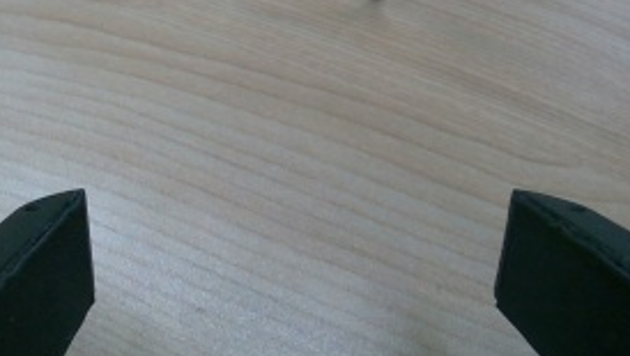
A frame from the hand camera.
[INFO] Euclidean the surface at (x=490, y=194)–the surface at (x=111, y=214): 4.2 inches
[INFO] camera-to-surface at (x=385, y=260) distance: 5.3 inches
[INFO] the surface at (x=527, y=152) z-depth: 6.2 inches
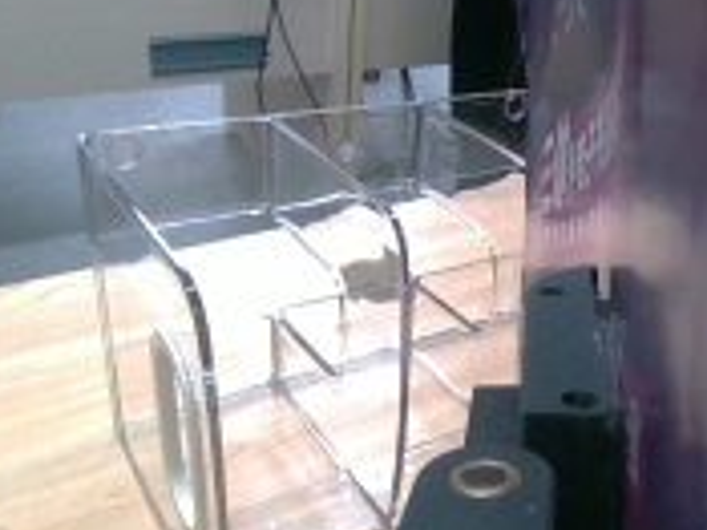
[INFO] Euclidean the surface at (x=163, y=414)–the surface at (x=183, y=406): 1.3 inches
[INFO] camera-to-surface at (x=135, y=54) distance: 63.1 inches
[INFO] the surface at (x=163, y=414) z-depth: 13.1 inches
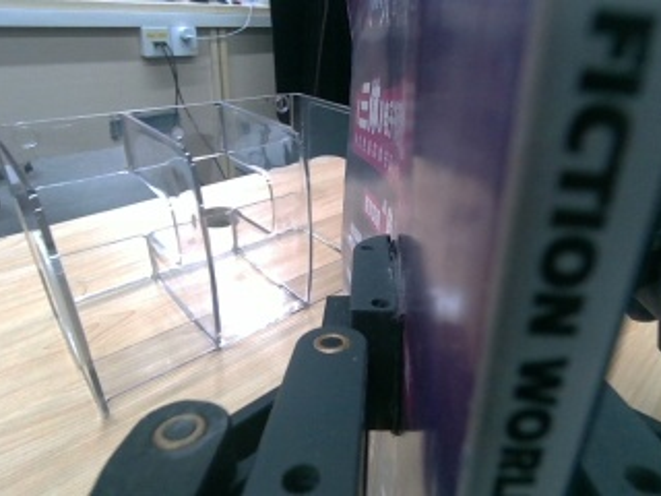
[INFO] Euclidean the surface at (x=337, y=366)–the surface at (x=48, y=381): 11.9 inches
[INFO] camera-to-surface at (x=110, y=48) distance: 53.8 inches
[INFO] the surface at (x=284, y=104) z-depth: 16.8 inches
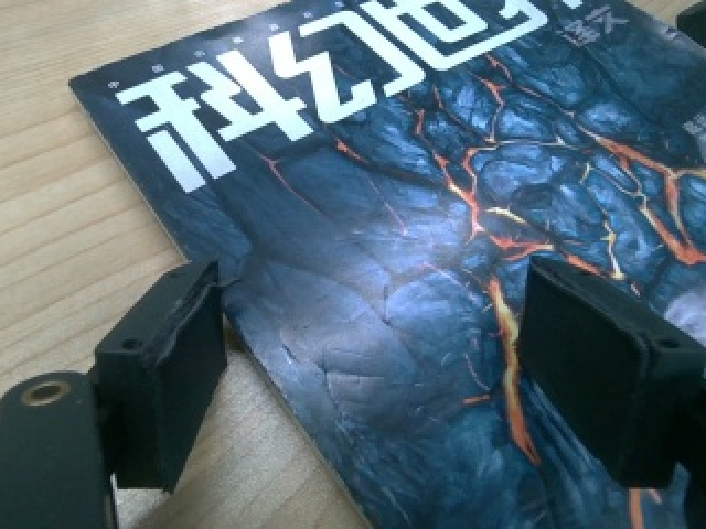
[INFO] Euclidean the surface at (x=541, y=274)–the surface at (x=332, y=34): 4.2 inches
[INFO] camera-to-surface at (x=122, y=54) distance: 5.8 inches
[INFO] the surface at (x=223, y=333) z-depth: 4.2 inches
